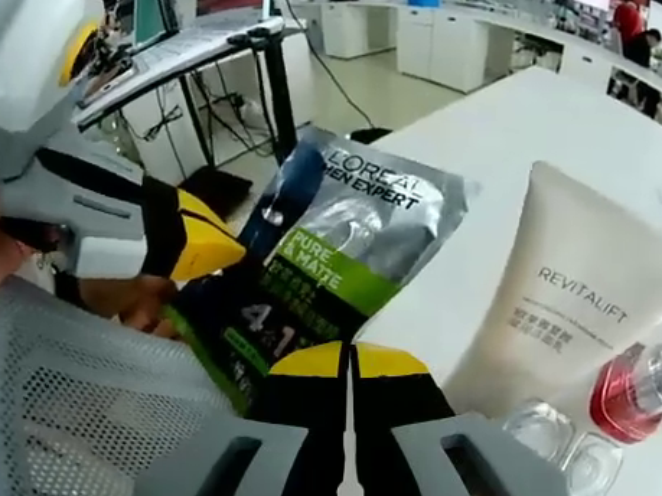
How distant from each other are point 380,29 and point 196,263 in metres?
3.897

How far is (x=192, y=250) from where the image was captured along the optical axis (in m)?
0.130

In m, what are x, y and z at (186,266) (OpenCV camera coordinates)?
(-0.068, 0.010, 0.133)

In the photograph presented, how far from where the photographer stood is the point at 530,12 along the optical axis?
284.7 centimetres

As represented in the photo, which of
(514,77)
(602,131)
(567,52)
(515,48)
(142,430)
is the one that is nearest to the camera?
(142,430)

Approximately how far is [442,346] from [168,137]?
5.414ft

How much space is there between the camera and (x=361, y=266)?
139mm

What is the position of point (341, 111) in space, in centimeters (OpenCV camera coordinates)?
(6.9, -103.4, 215.6)

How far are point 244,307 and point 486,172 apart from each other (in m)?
0.341

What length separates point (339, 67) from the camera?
2.953 m

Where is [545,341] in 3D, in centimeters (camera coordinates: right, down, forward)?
(6.8, 3.2, 7.7)

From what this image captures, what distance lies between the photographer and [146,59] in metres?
0.277

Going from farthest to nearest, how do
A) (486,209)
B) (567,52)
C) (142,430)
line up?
(567,52)
(486,209)
(142,430)

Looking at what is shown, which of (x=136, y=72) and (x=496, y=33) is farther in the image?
(x=496, y=33)

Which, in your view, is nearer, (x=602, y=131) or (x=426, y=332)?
(x=426, y=332)

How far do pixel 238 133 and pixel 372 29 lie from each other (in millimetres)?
2321

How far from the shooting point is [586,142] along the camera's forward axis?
390 mm

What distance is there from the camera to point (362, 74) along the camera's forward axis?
107.41 inches

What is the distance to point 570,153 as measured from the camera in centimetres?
36.8

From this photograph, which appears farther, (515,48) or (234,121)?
(515,48)

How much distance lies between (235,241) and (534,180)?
0.154m

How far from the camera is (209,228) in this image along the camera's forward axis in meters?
0.148

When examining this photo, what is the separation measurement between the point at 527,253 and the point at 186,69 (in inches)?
12.97
